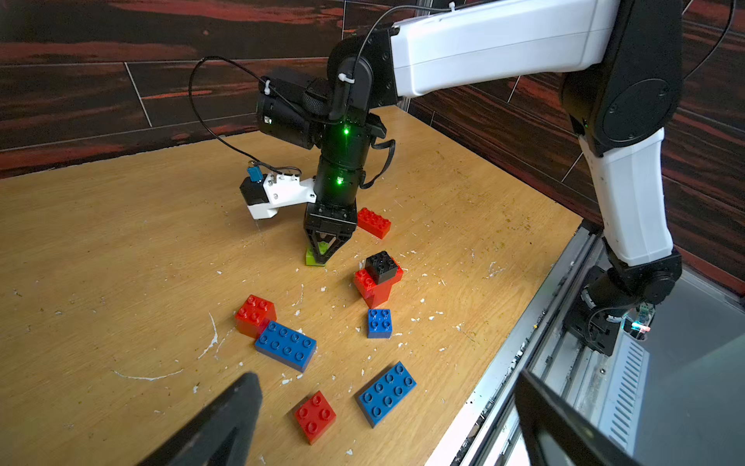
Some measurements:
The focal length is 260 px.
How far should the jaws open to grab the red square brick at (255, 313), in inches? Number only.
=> 1.4
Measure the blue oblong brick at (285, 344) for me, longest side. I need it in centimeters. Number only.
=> 6.6
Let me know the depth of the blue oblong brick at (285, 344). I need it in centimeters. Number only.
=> 30.7
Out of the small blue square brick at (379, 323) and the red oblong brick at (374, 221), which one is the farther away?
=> red oblong brick
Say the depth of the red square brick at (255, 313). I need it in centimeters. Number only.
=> 30.6
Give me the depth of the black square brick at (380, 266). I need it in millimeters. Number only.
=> 337
